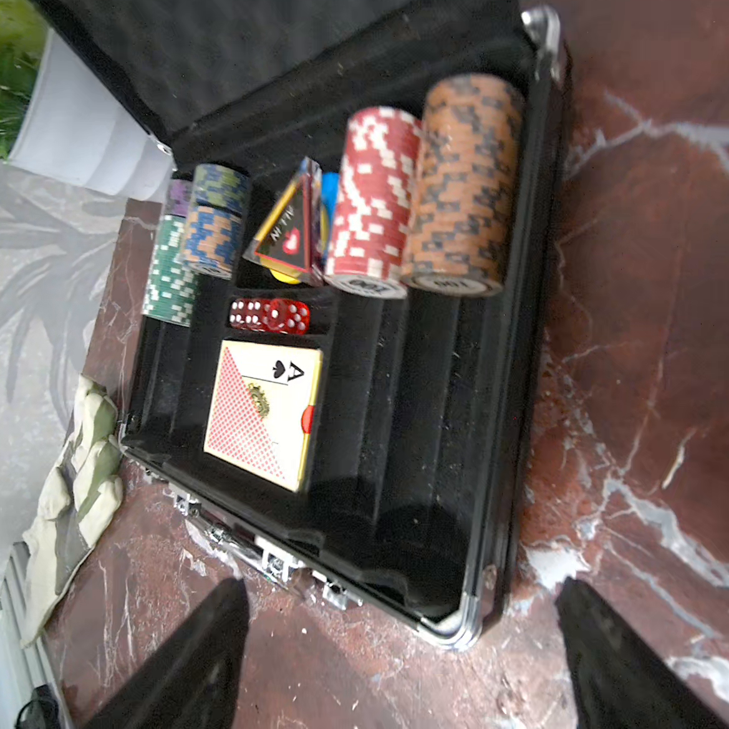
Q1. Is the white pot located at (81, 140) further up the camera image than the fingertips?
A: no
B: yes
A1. B

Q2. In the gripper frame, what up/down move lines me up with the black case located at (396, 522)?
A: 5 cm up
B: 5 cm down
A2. B

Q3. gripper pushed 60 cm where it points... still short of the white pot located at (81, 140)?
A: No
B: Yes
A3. A

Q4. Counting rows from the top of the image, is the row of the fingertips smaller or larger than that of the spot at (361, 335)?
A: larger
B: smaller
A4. A

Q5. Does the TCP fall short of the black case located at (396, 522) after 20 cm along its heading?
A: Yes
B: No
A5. B

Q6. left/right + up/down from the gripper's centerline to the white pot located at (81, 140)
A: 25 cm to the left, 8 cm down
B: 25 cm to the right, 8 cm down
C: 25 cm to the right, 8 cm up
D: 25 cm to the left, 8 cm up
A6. D

